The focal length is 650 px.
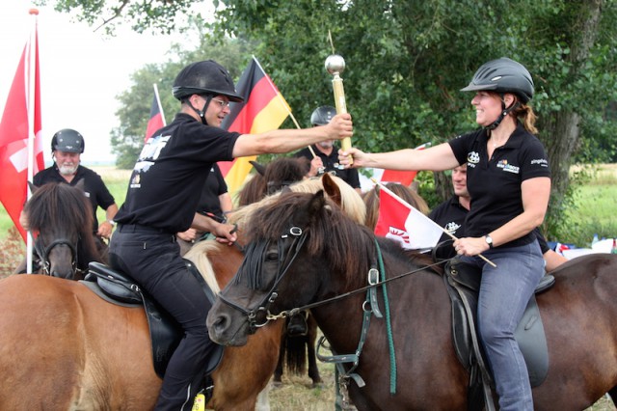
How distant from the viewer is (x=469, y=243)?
12.7 feet

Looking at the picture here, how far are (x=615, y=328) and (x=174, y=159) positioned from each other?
3071 mm

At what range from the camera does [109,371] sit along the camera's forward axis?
411 centimetres

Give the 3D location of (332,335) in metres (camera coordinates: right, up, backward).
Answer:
(0.15, -0.80, -4.03)

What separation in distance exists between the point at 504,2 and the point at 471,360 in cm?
766

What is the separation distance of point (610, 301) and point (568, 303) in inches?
11.1

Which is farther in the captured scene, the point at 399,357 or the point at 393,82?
the point at 393,82

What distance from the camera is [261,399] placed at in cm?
638

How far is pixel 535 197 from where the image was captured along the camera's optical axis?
388cm

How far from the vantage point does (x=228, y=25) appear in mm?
10312

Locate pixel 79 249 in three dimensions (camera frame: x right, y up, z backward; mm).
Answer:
(-2080, -398, -5930)

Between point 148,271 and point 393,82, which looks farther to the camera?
point 393,82

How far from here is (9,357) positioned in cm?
380

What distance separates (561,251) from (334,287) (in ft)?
23.0

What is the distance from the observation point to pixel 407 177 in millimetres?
10273

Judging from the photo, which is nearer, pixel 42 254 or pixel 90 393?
pixel 90 393

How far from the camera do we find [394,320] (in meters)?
3.99

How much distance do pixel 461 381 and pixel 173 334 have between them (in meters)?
1.91

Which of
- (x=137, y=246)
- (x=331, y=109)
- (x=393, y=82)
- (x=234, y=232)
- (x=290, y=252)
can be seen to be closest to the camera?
(x=290, y=252)

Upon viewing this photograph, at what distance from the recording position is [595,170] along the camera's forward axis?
1609 centimetres

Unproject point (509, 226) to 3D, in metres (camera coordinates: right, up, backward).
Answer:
(1.19, -0.12, -3.86)

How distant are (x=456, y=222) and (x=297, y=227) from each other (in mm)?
2525

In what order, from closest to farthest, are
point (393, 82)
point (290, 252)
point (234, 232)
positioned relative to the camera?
point (290, 252) → point (234, 232) → point (393, 82)
